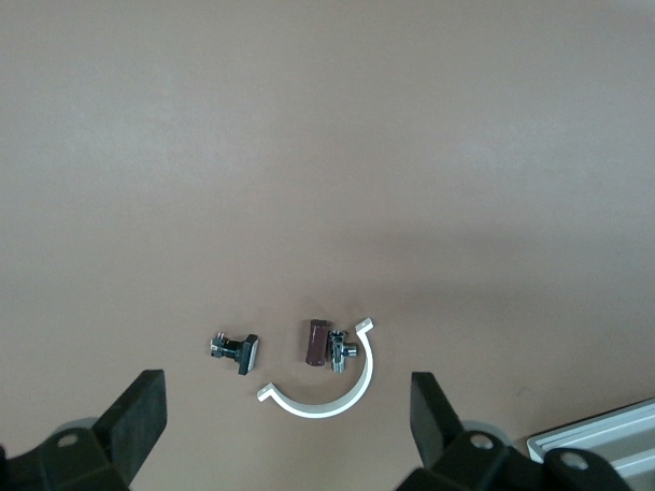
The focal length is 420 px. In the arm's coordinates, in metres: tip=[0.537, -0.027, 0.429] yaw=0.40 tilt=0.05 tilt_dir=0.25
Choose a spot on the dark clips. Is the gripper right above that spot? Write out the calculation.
Dark clips: at (236, 349)
Spot straight below the gripper: (292, 252)
Gap right in the picture: about -0.083 m
Gap up in the picture: about -0.135 m
Picture right, in the arm's axes = (cos(yaw), sin(yaw)) = (cos(0.40), sin(0.40)) = (0.921, 0.389)
Picture up, in the arm's axes = (-sin(yaw), cos(yaw)) = (-0.389, 0.921)
Move = gap right * picture right + gap up * picture up = -0.083 * (0.921, 0.389) + (-0.135) * (-0.389, 0.921) = (-0.024, -0.157) m
Target = tip + move = (0.537, -0.027) + (-0.024, -0.157) = (0.513, -0.184) m
Length of the move = sqrt((-0.024)^2 + (-0.157)^2) = 0.159 m
Lined up (within 0.02 m)? 0.159 >= 0.02, so no
